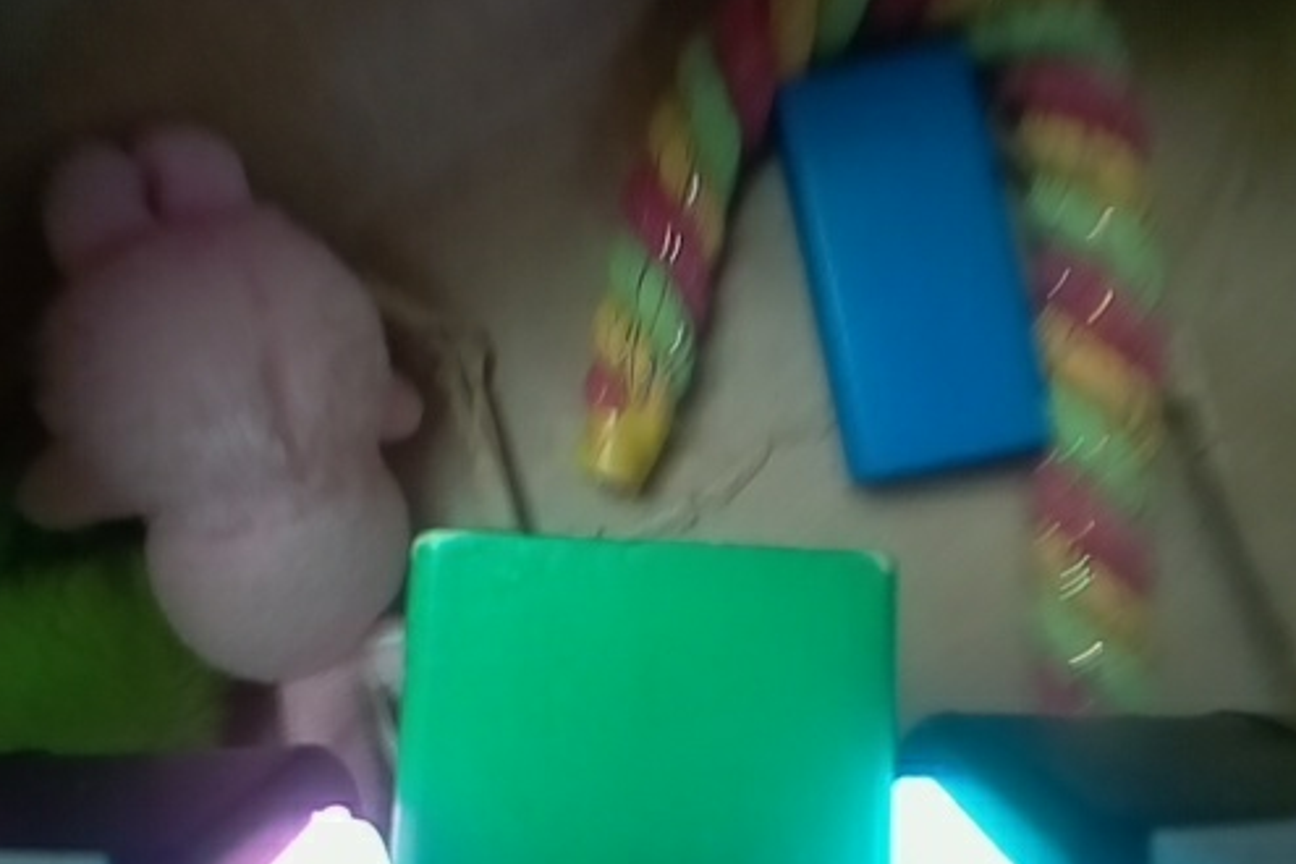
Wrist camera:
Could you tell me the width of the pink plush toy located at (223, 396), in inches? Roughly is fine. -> Something like 2in.
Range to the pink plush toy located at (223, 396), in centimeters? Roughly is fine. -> Its depth is about 11cm.
